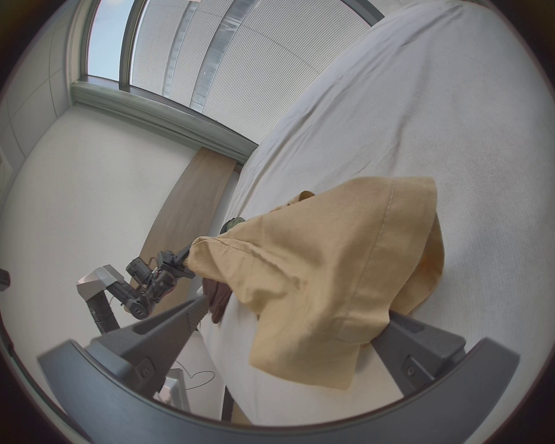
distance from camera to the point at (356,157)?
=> Approximately 20.9 cm
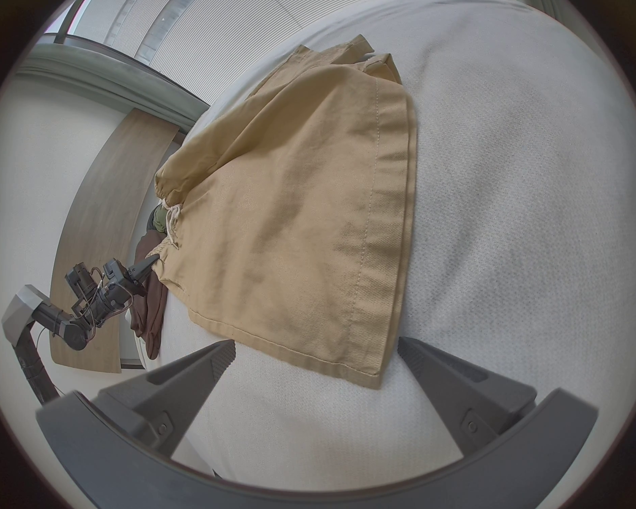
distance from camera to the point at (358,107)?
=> Approximately 10.4 cm
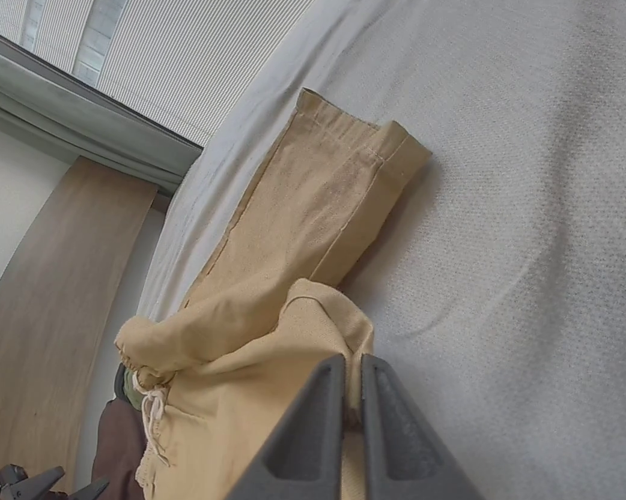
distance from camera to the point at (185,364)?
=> Approximately 25.5 cm
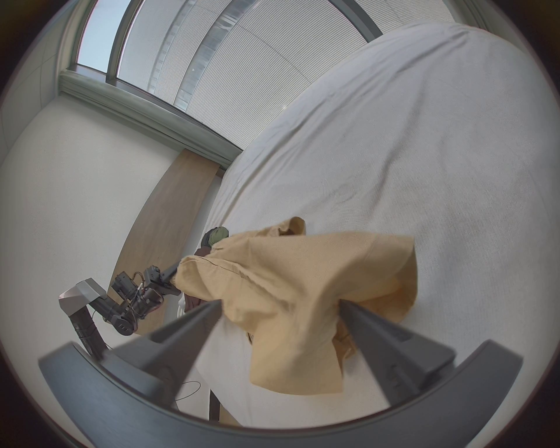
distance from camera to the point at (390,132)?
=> Approximately 19.8 cm
